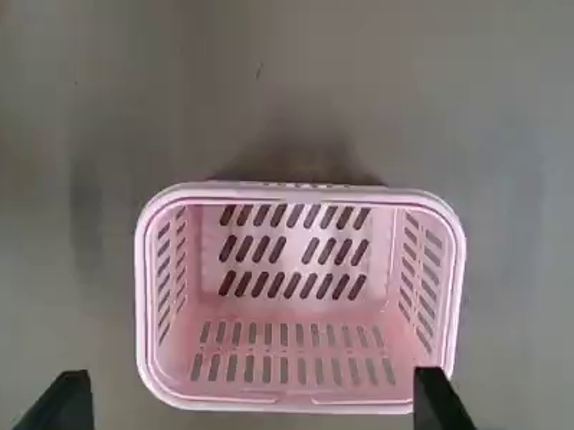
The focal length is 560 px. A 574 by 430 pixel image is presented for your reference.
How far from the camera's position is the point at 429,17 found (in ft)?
1.838

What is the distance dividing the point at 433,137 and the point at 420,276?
0.499ft

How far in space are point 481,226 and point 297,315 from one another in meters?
0.228

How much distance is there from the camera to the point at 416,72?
1.885 ft

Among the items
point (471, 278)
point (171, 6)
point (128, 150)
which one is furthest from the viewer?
point (471, 278)

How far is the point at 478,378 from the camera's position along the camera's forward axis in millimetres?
665

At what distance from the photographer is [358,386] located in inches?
20.53

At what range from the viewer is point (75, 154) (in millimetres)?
595

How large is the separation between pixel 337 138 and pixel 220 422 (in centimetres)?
36.2

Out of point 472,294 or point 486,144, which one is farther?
point 472,294

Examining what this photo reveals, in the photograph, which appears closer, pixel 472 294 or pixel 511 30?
pixel 511 30

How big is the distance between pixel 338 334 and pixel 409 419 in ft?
0.531

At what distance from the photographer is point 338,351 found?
57.6 centimetres

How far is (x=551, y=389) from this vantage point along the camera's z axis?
0.668 metres

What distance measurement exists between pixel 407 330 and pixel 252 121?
269 millimetres

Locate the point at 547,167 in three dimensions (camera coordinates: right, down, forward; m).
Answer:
(0.284, -0.052, 0.601)

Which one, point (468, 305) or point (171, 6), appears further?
point (468, 305)

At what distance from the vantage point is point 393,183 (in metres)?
0.605

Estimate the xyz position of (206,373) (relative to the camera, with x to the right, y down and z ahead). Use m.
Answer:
(-0.075, 0.148, 0.533)

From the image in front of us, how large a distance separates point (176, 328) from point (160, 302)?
0.212ft

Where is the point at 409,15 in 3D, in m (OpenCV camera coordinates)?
(0.126, -0.206, 0.559)

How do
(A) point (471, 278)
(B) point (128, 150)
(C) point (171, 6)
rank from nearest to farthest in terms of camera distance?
(C) point (171, 6), (B) point (128, 150), (A) point (471, 278)

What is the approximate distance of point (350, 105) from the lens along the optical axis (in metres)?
0.583
